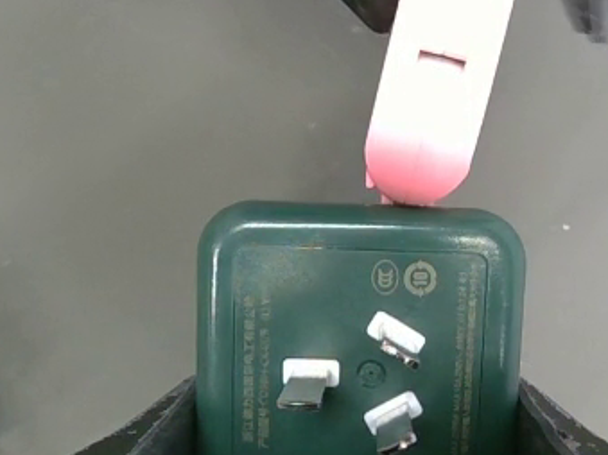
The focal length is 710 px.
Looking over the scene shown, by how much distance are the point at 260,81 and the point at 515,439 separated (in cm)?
11.7

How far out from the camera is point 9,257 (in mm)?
178

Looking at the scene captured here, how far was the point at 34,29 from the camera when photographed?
184 millimetres

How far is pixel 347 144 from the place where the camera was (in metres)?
0.20

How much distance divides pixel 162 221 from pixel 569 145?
4.93 inches

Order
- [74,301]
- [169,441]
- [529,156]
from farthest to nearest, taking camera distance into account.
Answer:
[529,156] → [74,301] → [169,441]

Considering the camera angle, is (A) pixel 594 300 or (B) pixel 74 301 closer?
(B) pixel 74 301

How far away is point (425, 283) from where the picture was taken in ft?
0.38

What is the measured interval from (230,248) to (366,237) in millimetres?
23

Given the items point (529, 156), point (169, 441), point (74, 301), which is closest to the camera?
point (169, 441)

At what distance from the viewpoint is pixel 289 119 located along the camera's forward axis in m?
0.20

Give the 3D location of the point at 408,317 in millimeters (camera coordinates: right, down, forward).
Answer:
(18, 15, 117)

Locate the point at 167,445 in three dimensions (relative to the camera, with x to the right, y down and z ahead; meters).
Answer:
(-0.021, 0.034, 0.109)

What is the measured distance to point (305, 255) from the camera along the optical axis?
119 mm

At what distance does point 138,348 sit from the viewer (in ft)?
0.60

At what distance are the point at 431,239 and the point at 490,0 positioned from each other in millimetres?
38

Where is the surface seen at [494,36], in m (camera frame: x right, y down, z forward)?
(0.028, -0.028, 0.105)

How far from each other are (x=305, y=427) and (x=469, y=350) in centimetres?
3.1

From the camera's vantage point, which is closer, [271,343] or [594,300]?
[271,343]

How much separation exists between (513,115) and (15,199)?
0.14 m

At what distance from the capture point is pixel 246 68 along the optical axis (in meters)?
0.20

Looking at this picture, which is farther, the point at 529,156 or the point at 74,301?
the point at 529,156

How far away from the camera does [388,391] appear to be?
11.7 cm
